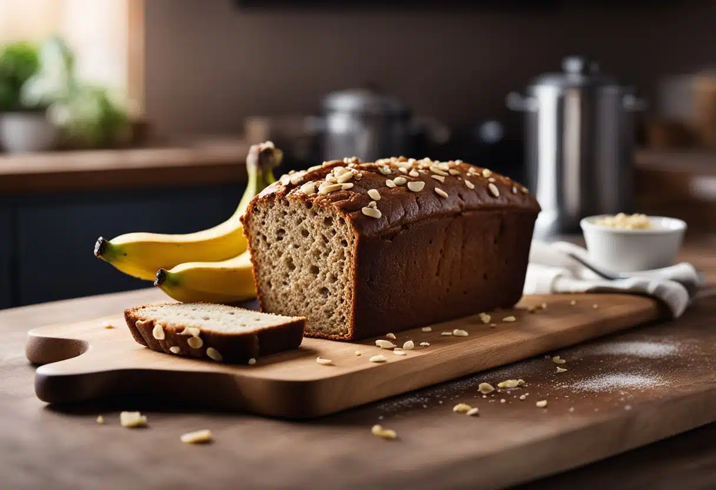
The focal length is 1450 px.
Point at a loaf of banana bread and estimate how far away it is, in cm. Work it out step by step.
Position in the image: (388, 245)
Endpoints: (251, 251), (530, 234)
Apparent size = √((530 − 251)² + (251 − 234)²) = 280 px
Real size ≈ 20.5 cm
Distance from the camera = focal length × real size / apparent size = 1450 × 20.5 / 280 = 106.2 cm
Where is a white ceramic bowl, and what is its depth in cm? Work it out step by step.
Position in the image: (633, 244)
Endpoints: (586, 245), (681, 242)
Apparent size = √((681 − 586)² + (245 − 242)²) = 95 px
Real size ≈ 8.1 cm
Distance from the camera = focal length × real size / apparent size = 1450 × 8.1 / 95 = 123.6 cm
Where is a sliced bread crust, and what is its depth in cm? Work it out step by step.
Position in the image: (213, 331)
Endpoints: (128, 324), (302, 337)
Apparent size = √((302 − 128)² + (337 − 324)²) = 174 px
Real size ≈ 11.6 cm
Distance from the camera = focal length × real size / apparent size = 1450 × 11.6 / 174 = 96.7 cm
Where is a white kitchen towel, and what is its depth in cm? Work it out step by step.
Position in the image: (584, 279)
Endpoints: (527, 267), (697, 288)
Apparent size = √((697 − 527)² + (288 − 267)²) = 171 px
Real size ≈ 14.0 cm
Distance from the camera = focal length × real size / apparent size = 1450 × 14.0 / 171 = 118.7 cm
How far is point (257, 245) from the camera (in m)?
1.07
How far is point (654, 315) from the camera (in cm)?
112.8
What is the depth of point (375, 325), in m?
1.03
